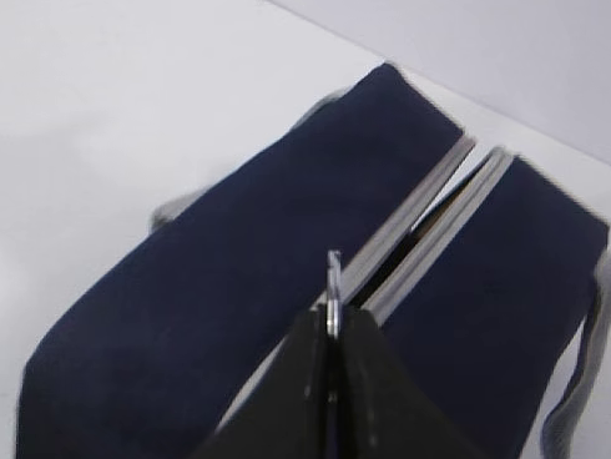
Order pixel (420, 5) and pixel (253, 6) by distance to the camera: which is closest? pixel (420, 5)
How far from the camera would you say pixel (419, 76) is in m? Number only. 0.605
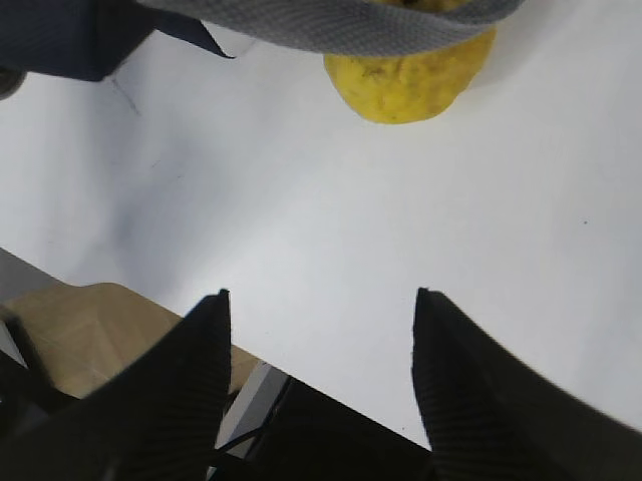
Order pixel (573, 175) and pixel (191, 230) by distance to the camera: which is closest? pixel (573, 175)
How far from the camera would you say pixel (132, 452) is in m? Number only. 0.062
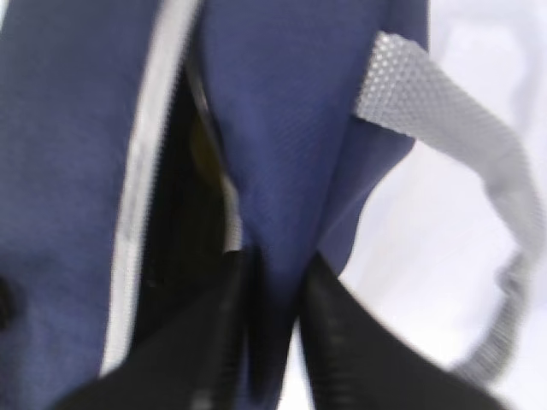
How far from the camera would you say pixel (508, 75) is in m? Number only. 0.301
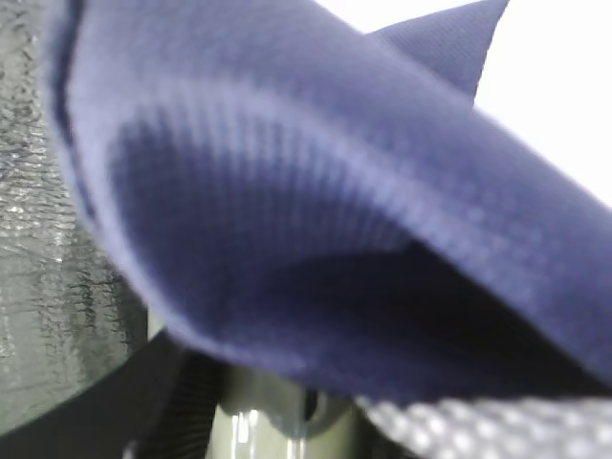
How far from the camera would you say pixel (122, 390) is in m? Number only. 0.072
